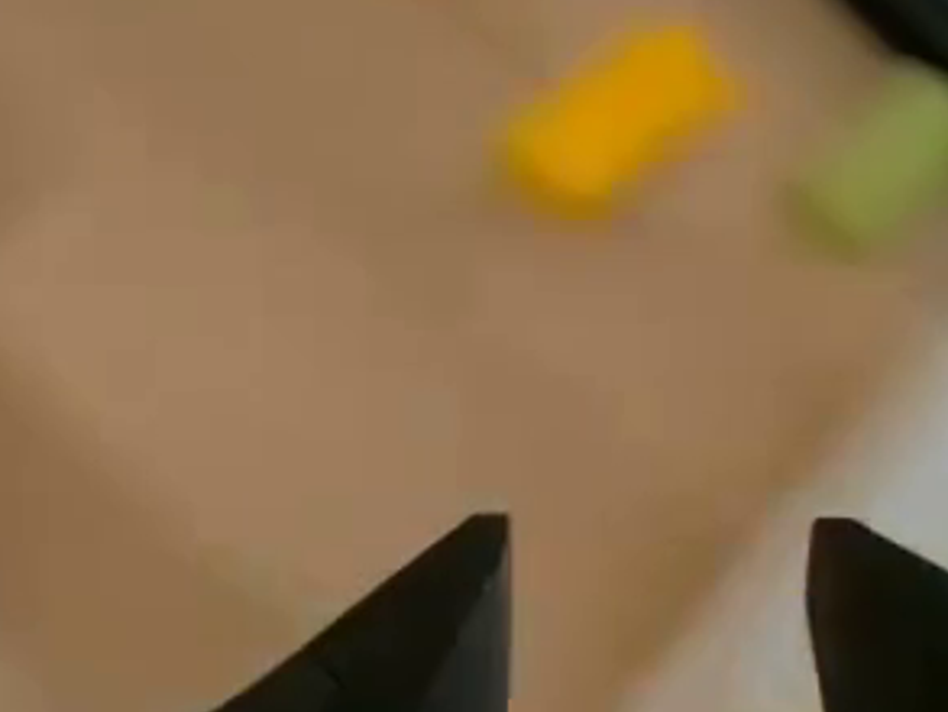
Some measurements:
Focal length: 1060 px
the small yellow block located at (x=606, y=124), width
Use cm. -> 3.1
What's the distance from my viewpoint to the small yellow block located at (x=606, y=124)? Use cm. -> 28.2
